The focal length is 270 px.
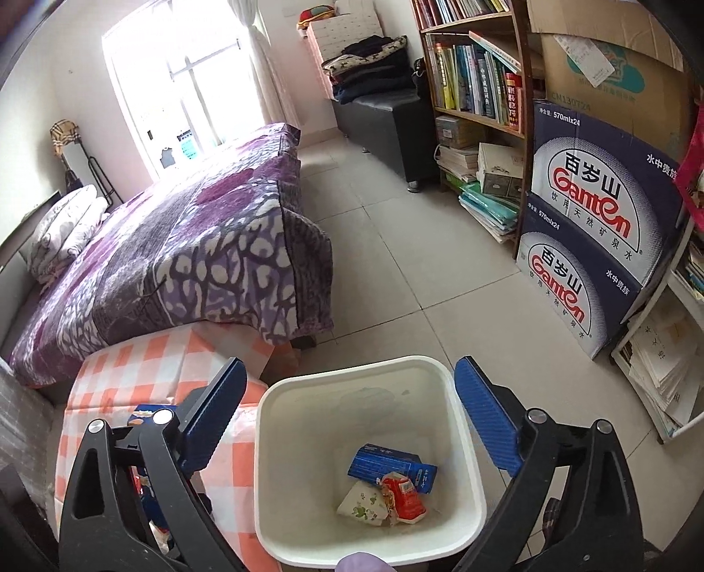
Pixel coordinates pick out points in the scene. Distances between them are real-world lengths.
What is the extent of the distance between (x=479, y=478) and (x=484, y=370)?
370mm

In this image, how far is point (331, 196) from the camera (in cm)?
124.7

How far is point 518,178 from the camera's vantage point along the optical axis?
580 millimetres

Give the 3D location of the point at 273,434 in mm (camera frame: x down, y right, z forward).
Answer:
(177, -95, 284)

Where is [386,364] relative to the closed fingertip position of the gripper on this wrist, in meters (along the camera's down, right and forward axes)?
(0.050, 0.038, 0.166)

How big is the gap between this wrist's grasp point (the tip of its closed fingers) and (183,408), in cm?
8.2

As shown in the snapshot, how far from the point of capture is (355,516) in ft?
1.095

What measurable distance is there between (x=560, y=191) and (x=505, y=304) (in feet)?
1.034

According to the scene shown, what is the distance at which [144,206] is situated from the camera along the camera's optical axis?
0.949 m

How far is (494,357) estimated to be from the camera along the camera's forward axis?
52.7 cm

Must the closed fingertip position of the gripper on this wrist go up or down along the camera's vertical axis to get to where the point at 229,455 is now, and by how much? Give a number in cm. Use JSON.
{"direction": "down", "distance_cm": 16.0}

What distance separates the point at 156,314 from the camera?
0.444 m

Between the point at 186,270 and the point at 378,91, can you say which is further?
the point at 378,91

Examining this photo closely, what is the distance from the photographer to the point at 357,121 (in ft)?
4.413

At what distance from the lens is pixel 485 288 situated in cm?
66.1

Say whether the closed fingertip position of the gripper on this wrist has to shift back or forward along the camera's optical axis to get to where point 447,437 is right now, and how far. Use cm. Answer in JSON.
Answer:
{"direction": "forward", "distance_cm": 16.3}

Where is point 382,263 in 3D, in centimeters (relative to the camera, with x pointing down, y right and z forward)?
(-7.2, 9.2, 82.3)

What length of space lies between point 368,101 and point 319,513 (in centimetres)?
144.0

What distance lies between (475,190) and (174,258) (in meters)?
0.816

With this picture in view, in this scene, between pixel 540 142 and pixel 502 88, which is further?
pixel 502 88

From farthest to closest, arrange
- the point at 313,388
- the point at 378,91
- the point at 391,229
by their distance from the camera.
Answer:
the point at 378,91
the point at 391,229
the point at 313,388

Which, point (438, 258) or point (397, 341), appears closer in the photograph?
point (397, 341)

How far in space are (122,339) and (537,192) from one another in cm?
103.0

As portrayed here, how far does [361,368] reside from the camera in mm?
298

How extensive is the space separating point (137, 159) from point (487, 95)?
2740 mm

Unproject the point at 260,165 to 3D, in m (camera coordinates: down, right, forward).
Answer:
(-0.344, -0.260, 0.683)

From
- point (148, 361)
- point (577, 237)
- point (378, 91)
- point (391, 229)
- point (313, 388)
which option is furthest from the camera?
point (378, 91)
